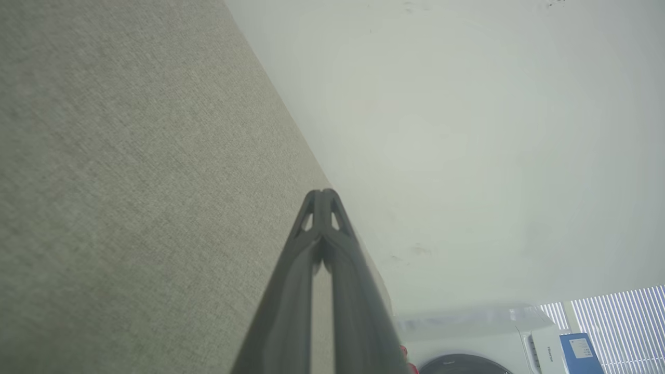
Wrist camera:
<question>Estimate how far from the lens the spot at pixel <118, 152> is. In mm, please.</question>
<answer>150 mm</answer>
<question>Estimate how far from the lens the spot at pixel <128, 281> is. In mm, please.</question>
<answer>136 mm</answer>
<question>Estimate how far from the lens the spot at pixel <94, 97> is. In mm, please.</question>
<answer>146 mm</answer>
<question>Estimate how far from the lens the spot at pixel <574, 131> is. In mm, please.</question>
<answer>621 mm</answer>
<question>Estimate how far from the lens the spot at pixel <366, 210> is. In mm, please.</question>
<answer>796 mm</answer>
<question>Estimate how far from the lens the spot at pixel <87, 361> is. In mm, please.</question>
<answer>113 mm</answer>
